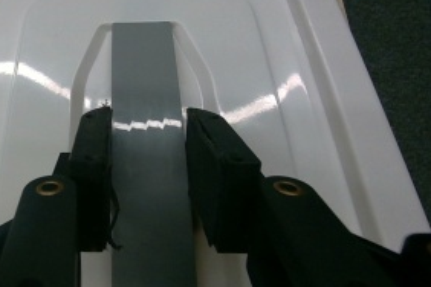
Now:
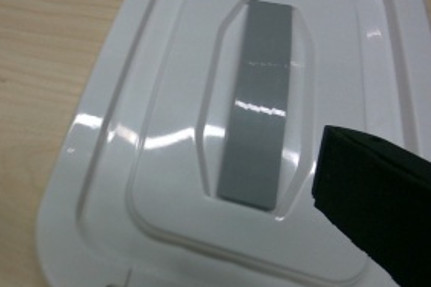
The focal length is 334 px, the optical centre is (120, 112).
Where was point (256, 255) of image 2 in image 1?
out of view
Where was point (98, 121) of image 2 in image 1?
hidden
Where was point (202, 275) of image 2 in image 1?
out of view
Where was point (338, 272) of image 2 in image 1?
out of view
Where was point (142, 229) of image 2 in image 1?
out of view
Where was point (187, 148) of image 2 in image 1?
hidden
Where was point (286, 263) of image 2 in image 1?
out of view
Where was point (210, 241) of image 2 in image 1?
out of view
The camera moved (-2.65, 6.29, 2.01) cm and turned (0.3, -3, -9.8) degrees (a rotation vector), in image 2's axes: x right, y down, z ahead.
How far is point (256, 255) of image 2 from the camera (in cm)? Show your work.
In image 1: out of view, so can't triangulate
Estimated depth: about 13.9 cm
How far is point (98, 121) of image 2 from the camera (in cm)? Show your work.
In image 1: hidden, so can't triangulate
Estimated depth: about 16.5 cm
